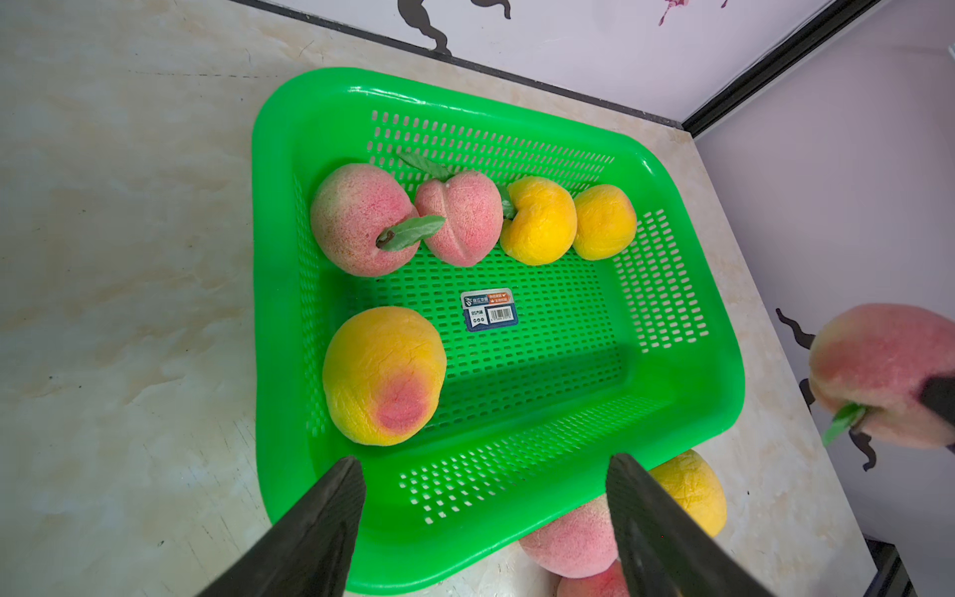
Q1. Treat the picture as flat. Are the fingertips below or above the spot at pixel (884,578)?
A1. The fingertips appear above the spot at pixel (884,578) in the picture.

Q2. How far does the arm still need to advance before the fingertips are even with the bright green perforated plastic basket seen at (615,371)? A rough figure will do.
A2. The bright green perforated plastic basket seen at (615,371): 22 cm.

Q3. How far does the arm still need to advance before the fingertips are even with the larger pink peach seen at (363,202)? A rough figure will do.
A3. The larger pink peach seen at (363,202): 14 cm.

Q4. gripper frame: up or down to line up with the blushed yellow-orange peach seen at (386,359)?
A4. In the gripper's own frame, the vertical direction toward the blushed yellow-orange peach seen at (386,359) is down.

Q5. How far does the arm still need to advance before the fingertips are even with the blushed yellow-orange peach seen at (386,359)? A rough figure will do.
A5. The blushed yellow-orange peach seen at (386,359): 8 cm.

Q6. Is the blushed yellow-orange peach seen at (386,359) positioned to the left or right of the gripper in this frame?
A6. Left.

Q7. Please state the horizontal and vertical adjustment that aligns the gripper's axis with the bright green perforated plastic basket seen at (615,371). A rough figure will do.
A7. The sideways and vertical offset from the gripper's axis to the bright green perforated plastic basket seen at (615,371) is 14 cm to the right and 15 cm down.

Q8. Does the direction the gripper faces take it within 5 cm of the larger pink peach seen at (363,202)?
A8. Nope

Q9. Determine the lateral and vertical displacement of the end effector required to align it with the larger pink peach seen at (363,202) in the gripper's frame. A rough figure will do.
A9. The sideways and vertical offset from the gripper's axis to the larger pink peach seen at (363,202) is 7 cm to the left and 4 cm up.

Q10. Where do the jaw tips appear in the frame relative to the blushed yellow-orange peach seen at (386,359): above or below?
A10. In the frame, the jaw tips are below the blushed yellow-orange peach seen at (386,359).

